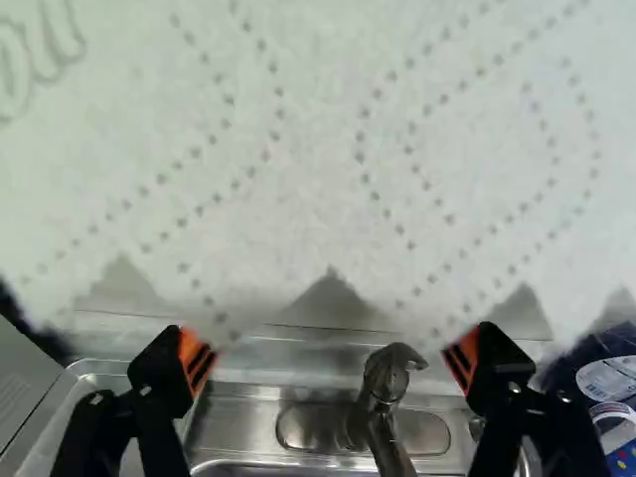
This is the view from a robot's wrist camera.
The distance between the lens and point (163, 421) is 9.2 cm.
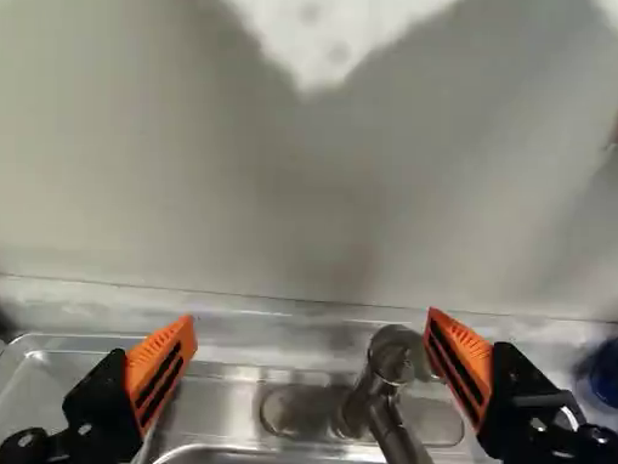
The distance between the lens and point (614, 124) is 22.0 cm.
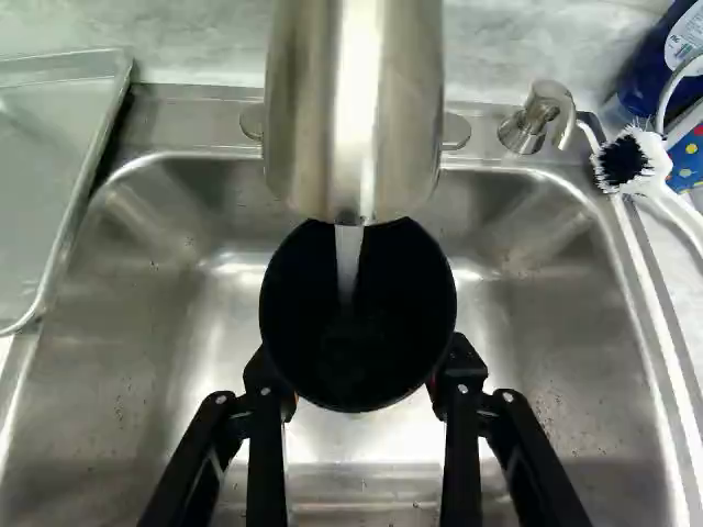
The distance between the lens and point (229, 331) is 40.4 cm.
